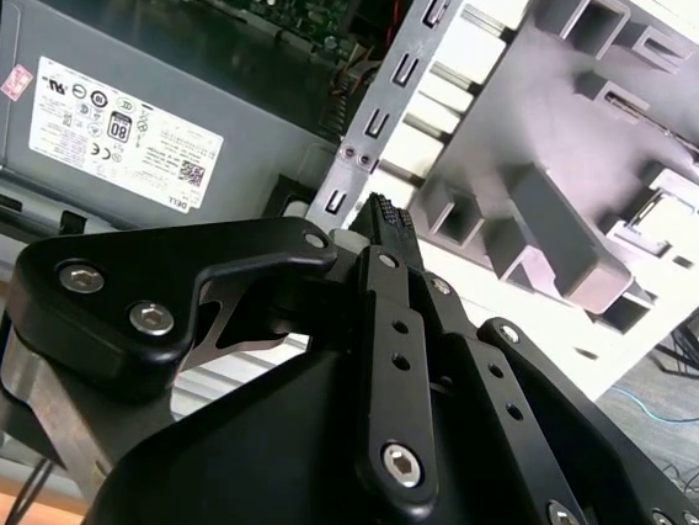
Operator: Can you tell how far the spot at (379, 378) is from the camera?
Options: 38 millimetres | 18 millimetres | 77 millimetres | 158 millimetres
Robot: 77 millimetres
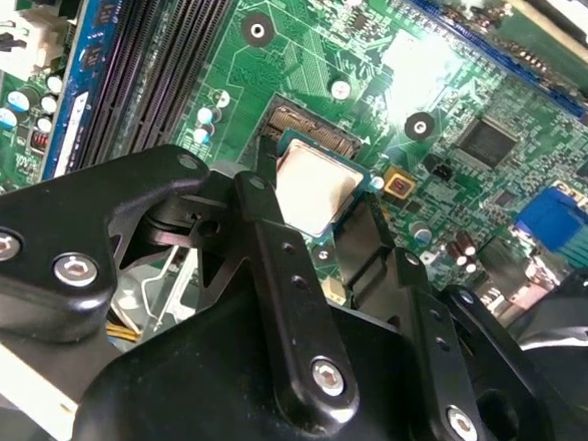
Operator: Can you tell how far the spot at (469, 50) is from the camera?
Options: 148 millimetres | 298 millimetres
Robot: 148 millimetres
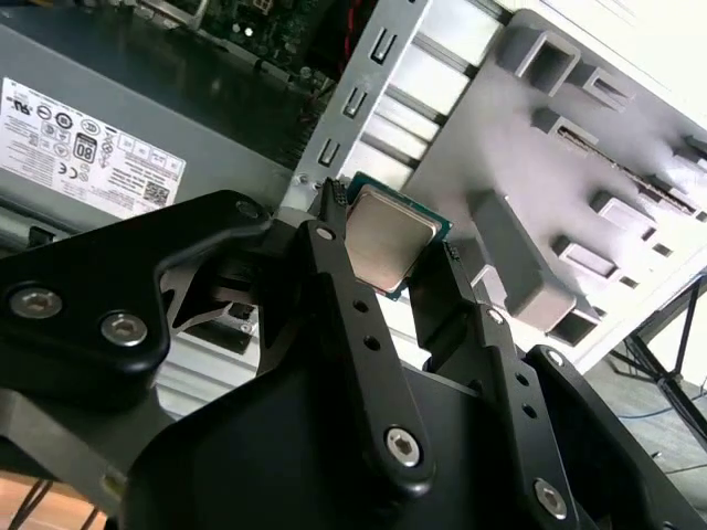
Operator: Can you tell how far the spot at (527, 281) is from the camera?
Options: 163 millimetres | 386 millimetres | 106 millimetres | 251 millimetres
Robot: 251 millimetres
